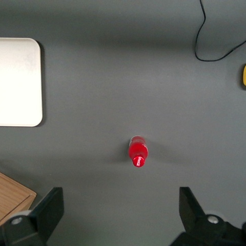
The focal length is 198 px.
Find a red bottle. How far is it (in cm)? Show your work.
Position in the image: (137, 152)
Endpoints: (128, 151), (148, 151)
Apparent size = 148 - 128 = 20 px
Real size ~ 5.2 cm
Depth = focal length * real size / apparent size = 198 * 5.2 / 20 = 51.5 cm
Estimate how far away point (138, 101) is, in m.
0.618
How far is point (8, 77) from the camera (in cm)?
60.9
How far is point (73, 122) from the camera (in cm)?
62.6
